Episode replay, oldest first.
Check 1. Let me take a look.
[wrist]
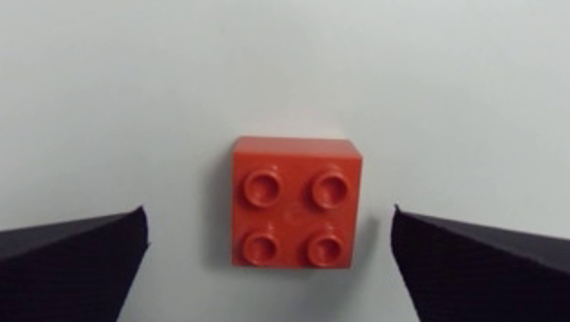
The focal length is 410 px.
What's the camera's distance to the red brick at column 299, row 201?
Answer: roughly 10.3 cm
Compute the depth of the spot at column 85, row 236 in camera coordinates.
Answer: roughly 7.5 cm
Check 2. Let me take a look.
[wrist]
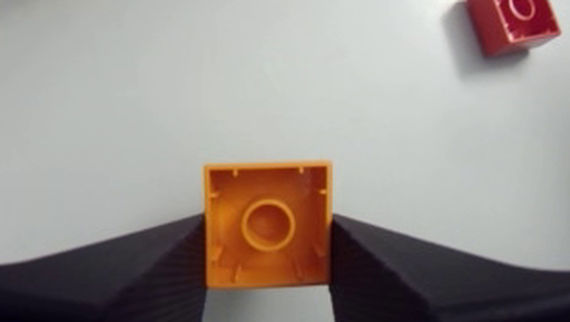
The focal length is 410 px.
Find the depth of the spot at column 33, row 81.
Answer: roughly 15.3 cm
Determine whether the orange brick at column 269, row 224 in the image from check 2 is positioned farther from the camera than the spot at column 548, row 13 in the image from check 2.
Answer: no
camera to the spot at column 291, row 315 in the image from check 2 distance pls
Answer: roughly 15.1 cm
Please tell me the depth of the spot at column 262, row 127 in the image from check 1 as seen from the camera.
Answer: roughly 11.7 cm
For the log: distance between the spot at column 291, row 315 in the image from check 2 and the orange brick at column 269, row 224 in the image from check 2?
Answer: roughly 6.4 cm
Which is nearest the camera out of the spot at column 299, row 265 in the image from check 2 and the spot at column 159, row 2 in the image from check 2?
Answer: the spot at column 299, row 265 in the image from check 2
